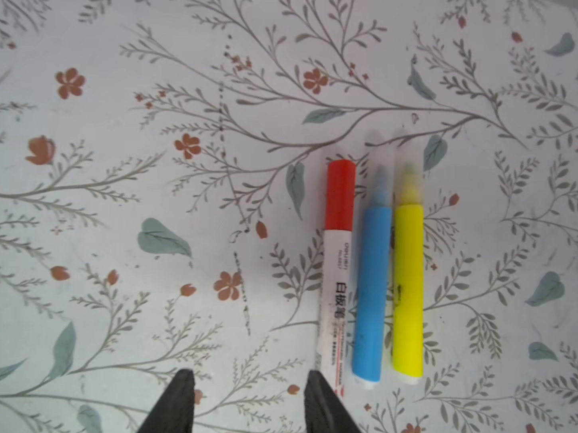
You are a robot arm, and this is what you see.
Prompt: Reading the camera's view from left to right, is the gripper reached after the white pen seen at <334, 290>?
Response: no

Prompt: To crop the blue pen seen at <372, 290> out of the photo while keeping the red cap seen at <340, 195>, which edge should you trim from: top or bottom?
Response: bottom

